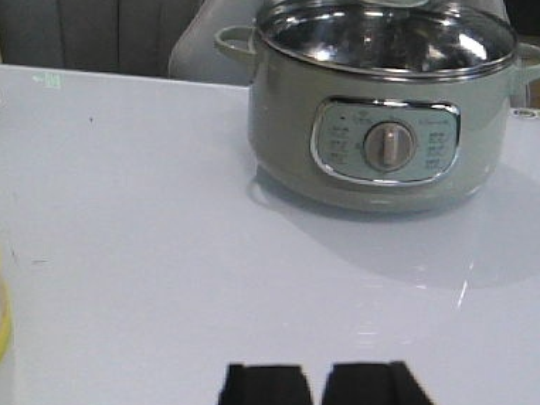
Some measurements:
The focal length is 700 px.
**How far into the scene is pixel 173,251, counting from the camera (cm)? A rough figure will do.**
57 cm

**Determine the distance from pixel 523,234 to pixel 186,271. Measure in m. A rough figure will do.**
0.30 m

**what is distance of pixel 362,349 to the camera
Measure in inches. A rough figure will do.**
19 in

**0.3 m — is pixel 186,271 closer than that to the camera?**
No

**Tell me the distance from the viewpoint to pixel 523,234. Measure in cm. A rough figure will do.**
61 cm

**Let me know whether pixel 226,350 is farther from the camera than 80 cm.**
No

